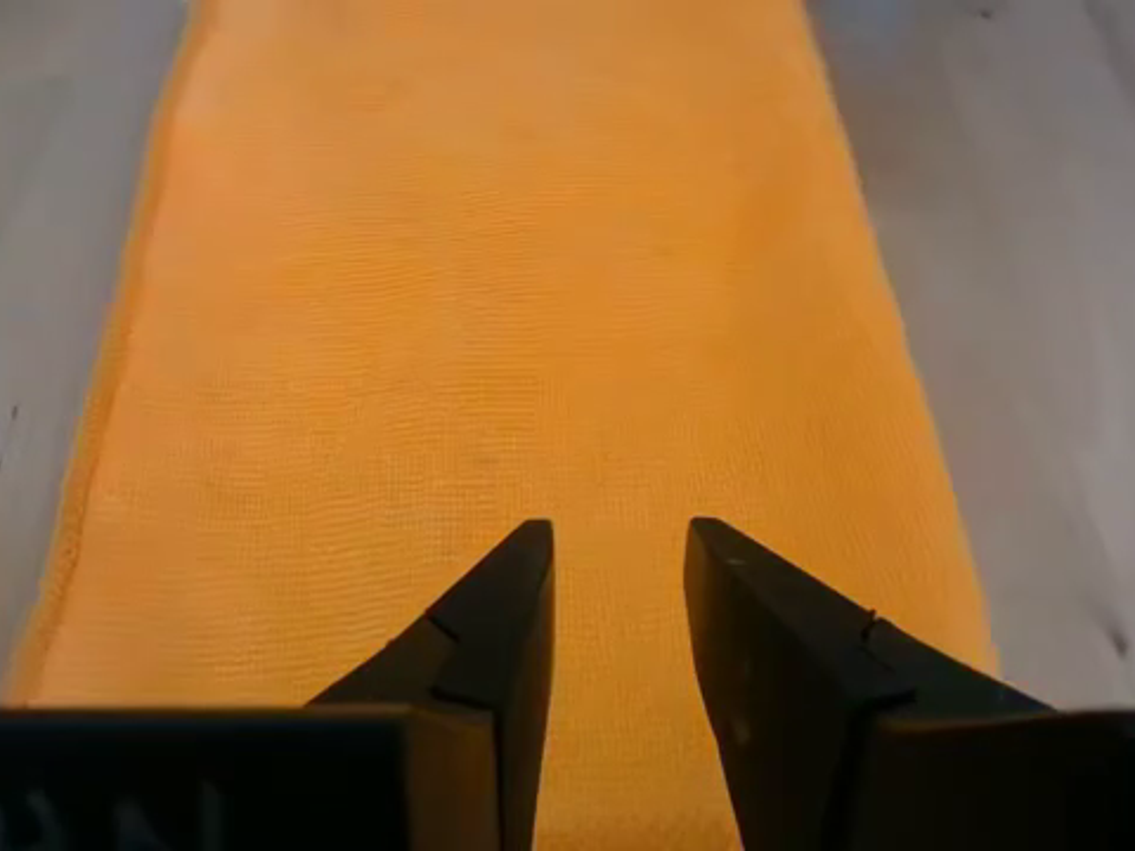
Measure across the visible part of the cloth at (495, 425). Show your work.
Real span ≈ 19.7 cm
Edge pixels: (81, 425), (932, 425)
Span in pixels = 932 - 81 = 851 px
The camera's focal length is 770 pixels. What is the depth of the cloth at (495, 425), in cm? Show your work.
Depth = focal length * real span / span in pixels = 770 * 19.7 / 851 = 17.8 cm
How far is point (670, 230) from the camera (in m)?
0.20
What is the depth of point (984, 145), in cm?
21.2
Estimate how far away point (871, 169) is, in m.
0.21
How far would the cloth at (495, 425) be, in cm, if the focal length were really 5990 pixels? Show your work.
Depth = focal length * real span / span in pixels = 5990 * 19.7 / 851 = 138.7 cm
